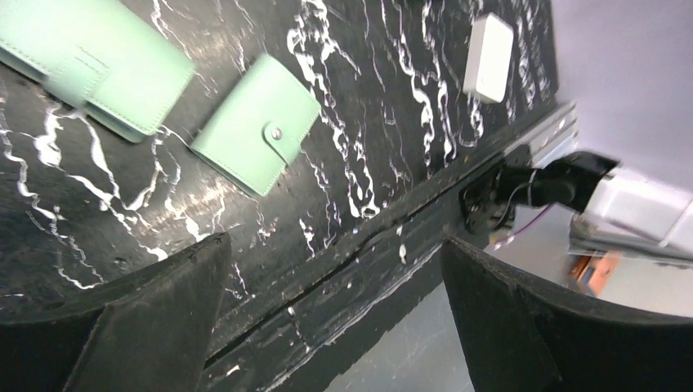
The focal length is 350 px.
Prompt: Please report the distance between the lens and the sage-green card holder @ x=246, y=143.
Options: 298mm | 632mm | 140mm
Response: 298mm

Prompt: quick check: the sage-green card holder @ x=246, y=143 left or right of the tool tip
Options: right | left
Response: left

